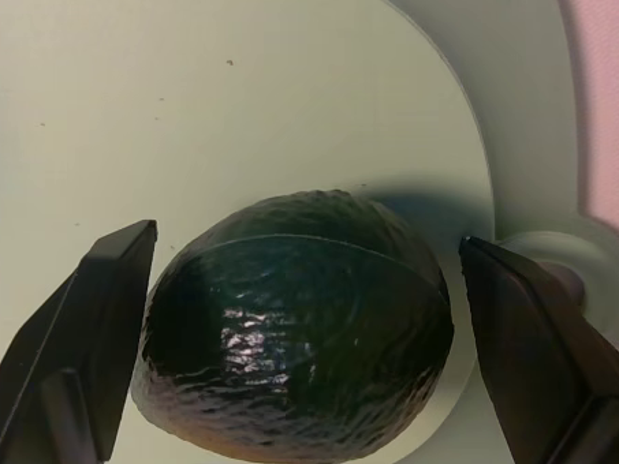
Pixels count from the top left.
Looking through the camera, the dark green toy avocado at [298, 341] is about 93 millimeters away.
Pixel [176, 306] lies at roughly 99 millimeters from the camera.
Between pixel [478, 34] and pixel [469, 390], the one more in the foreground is pixel [478, 34].
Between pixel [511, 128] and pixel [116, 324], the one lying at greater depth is pixel [511, 128].
